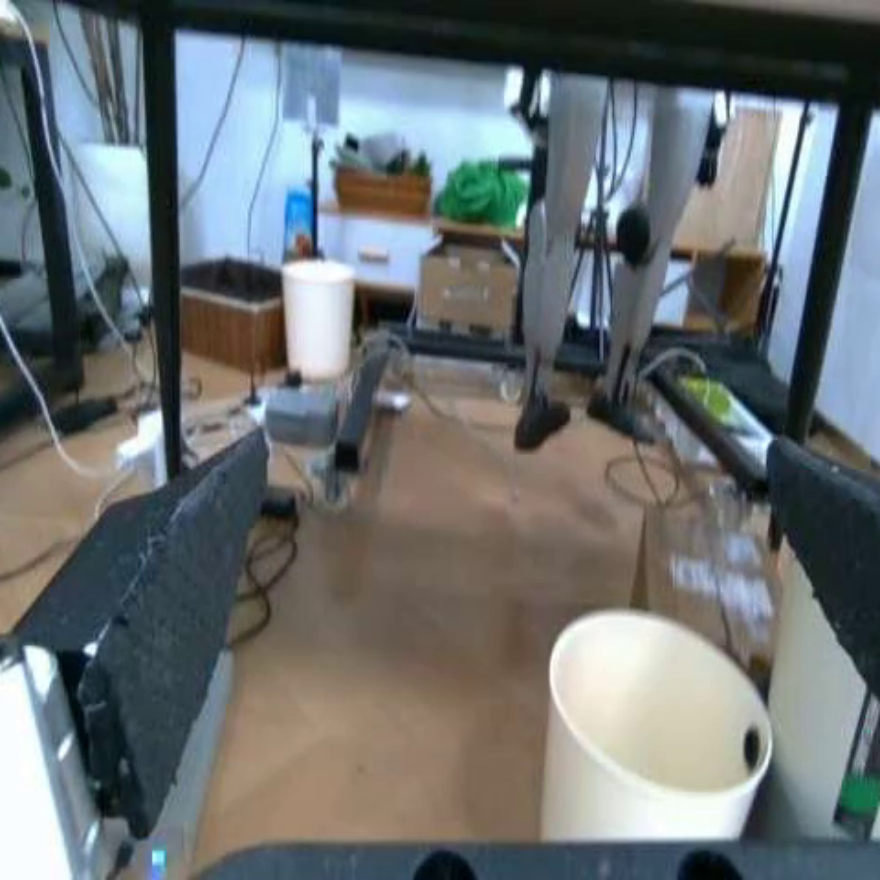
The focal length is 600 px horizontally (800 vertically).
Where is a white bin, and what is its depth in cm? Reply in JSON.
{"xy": [657, 715], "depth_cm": 71.6}
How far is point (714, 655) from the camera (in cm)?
68.0
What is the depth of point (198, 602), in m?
0.094
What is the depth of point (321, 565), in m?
1.219
